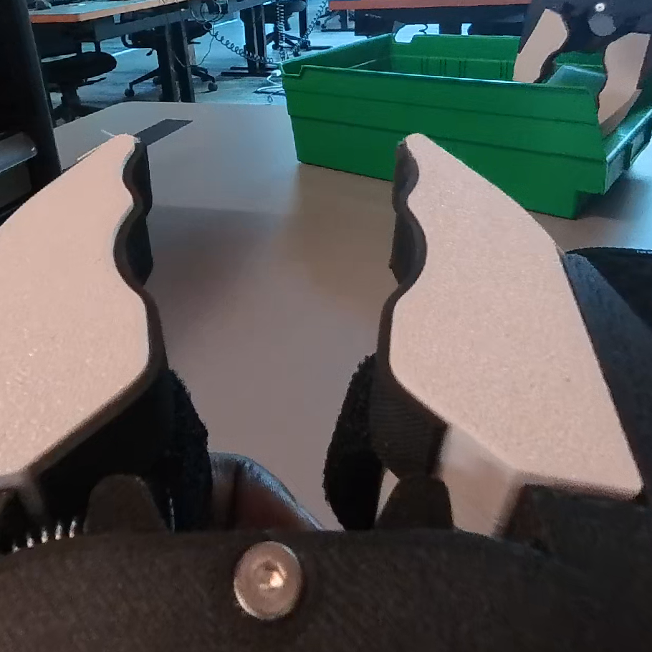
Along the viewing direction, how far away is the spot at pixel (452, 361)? 79mm
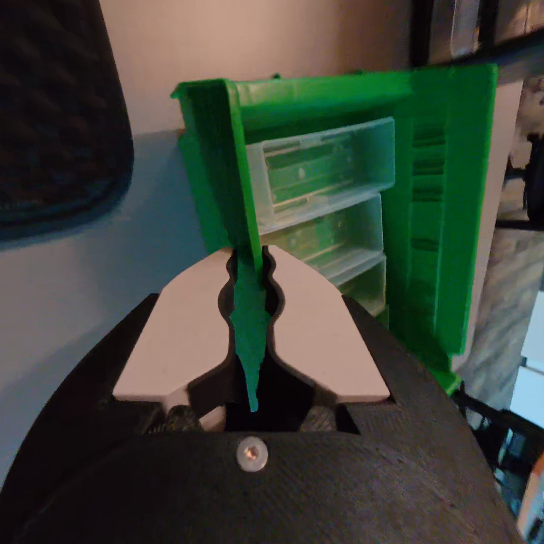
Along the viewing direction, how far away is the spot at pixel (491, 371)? 3404mm
